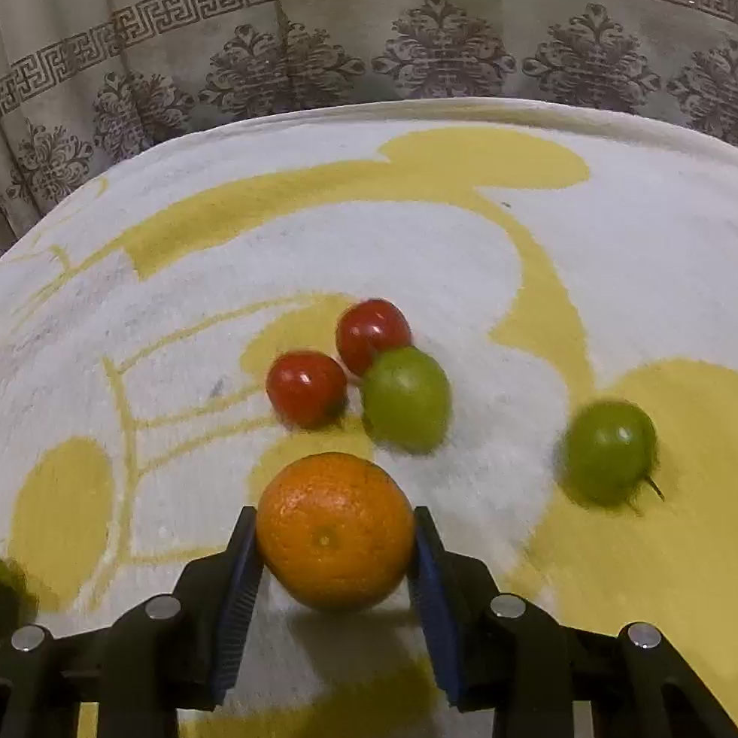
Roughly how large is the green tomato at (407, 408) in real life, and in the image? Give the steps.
Real size ≈ 3.2 cm
Edge pixels: (402, 348), (411, 451)
Size in pixels = √((411 - 402)² + (451 - 348)²) = 103 px
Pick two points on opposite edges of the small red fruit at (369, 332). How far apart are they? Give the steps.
Real size ≈ 2.5 cm
Edge pixels: (339, 351), (401, 313)
Size in pixels = √((401 - 339)² + (351 - 313)²) = 73 px
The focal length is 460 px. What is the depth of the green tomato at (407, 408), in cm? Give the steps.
Depth = focal length · real size / size in pixels = 460 · 3.2 / 103 = 14.3 cm
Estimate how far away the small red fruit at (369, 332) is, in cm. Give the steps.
Depth = focal length · real size / size in pixels = 460 · 2.5 / 73 = 15.8 cm
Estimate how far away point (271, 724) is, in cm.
10.1
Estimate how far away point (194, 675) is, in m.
0.07
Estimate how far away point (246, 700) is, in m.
0.11
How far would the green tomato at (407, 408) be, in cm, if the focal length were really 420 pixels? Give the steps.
Depth = focal length · real size / size in pixels = 420 · 3.2 / 103 = 13.0 cm
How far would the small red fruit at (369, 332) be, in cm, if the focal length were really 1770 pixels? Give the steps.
Depth = focal length · real size / size in pixels = 1770 · 2.5 / 73 = 60.6 cm
